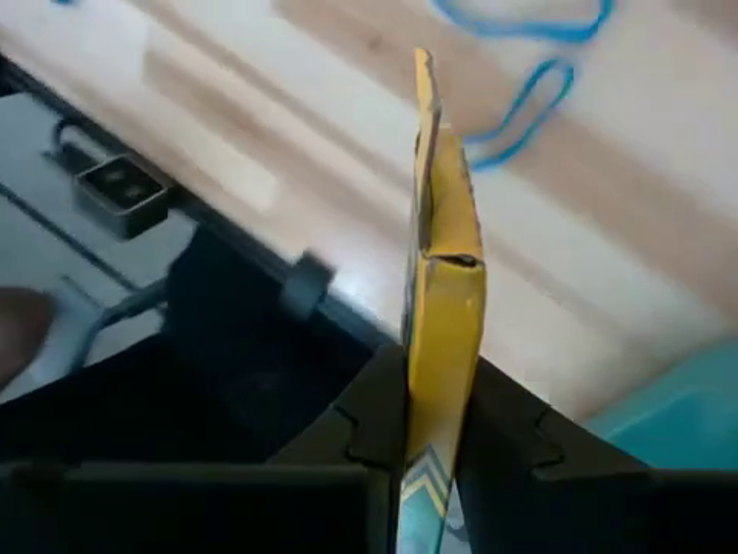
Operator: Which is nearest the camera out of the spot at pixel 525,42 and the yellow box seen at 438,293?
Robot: yellow box seen at 438,293
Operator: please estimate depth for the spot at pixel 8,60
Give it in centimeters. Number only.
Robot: 36.8
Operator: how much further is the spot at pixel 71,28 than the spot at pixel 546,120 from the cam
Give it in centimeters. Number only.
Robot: 9.7
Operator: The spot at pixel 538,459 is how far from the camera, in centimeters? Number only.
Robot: 6.0
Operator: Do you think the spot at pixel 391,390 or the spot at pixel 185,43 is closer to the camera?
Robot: spot at pixel 391,390
